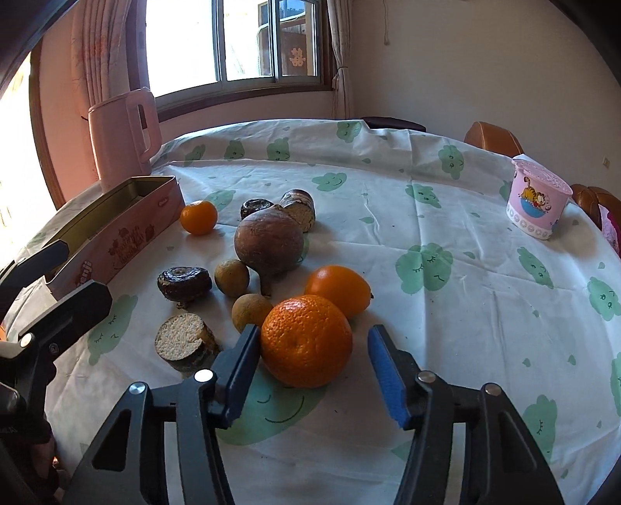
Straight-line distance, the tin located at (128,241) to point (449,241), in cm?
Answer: 32.7 centimetres.
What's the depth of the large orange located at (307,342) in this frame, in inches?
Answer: 4.0 inches.
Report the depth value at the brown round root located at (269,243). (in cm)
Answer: 15.1 centimetres.
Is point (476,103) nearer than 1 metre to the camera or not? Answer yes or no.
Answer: No.
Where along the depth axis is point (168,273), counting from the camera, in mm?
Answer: 150 millimetres.
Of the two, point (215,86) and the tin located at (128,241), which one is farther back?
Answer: Point (215,86).
